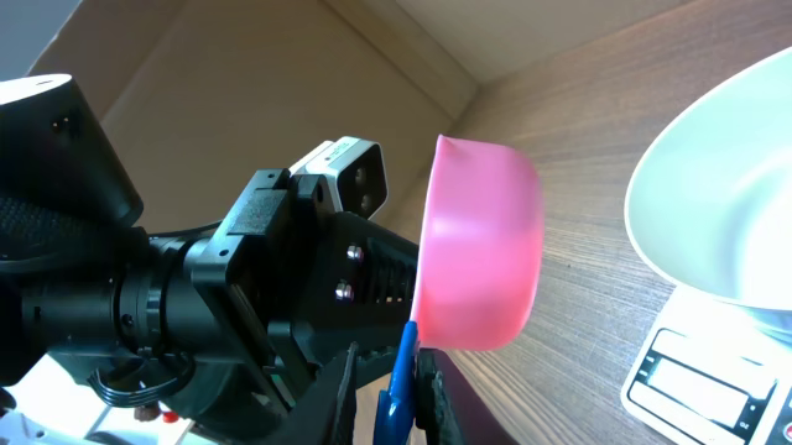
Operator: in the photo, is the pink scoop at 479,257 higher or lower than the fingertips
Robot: higher
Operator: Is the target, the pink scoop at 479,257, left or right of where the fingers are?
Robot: right
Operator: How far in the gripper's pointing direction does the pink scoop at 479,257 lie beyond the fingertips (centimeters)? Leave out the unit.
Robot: 2.6
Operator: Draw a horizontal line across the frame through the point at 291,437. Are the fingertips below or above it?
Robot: above
